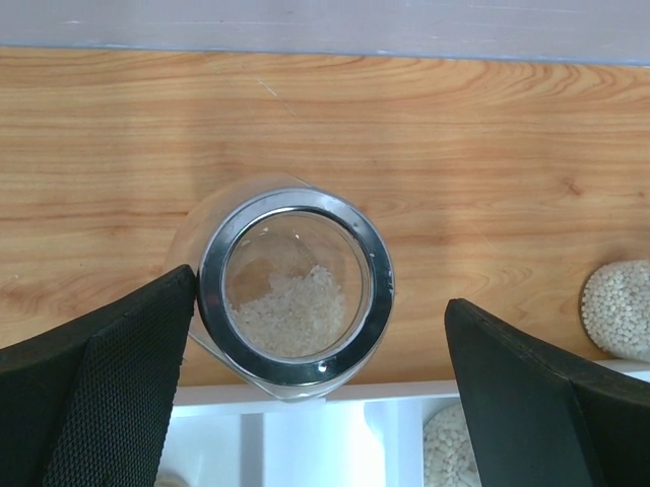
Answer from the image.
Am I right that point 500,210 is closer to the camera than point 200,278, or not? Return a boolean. false
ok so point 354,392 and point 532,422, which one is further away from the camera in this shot point 354,392
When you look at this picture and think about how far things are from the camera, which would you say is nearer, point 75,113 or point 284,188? point 284,188
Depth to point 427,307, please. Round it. 27 cm
